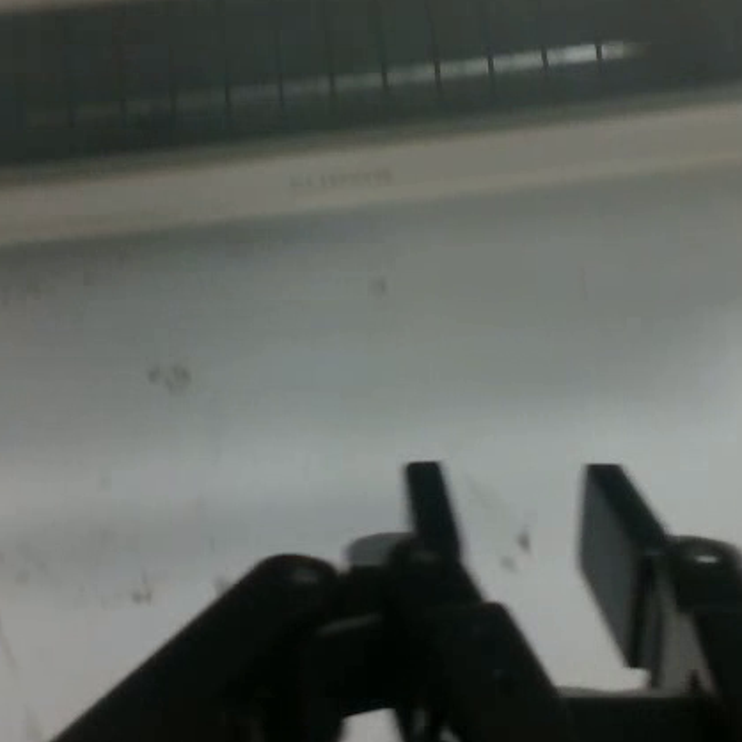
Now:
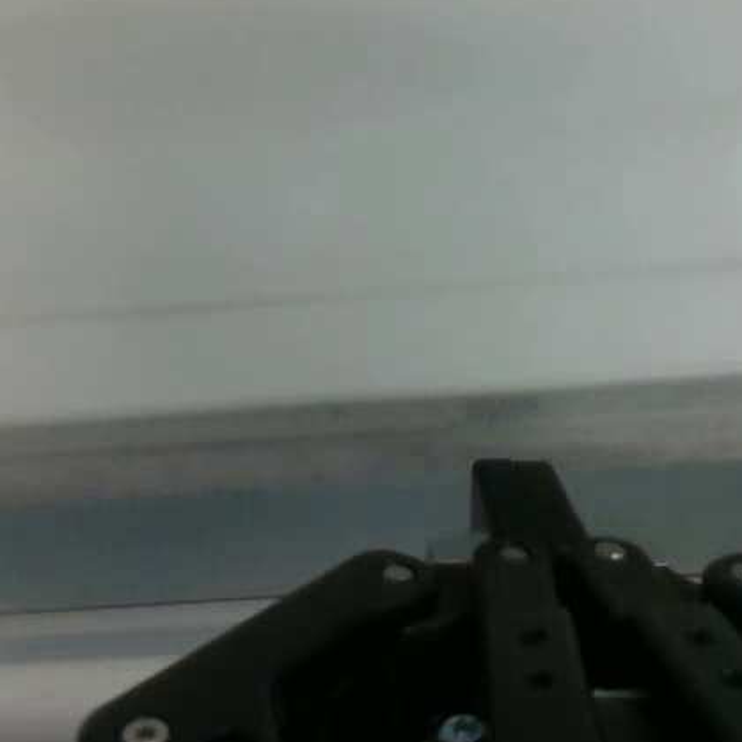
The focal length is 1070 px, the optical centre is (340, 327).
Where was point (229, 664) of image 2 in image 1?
on the gripper
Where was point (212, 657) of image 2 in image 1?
on the gripper
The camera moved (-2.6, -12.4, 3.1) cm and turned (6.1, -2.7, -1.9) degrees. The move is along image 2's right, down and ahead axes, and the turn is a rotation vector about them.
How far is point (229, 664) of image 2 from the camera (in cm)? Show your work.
Same point in image 1: it moves with the camera, so can't triangulate
Depth by eye ≈ 11.3 cm
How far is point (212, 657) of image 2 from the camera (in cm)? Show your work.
Same point in image 1: it moves with the camera, so can't triangulate
Depth by eye ≈ 11.4 cm
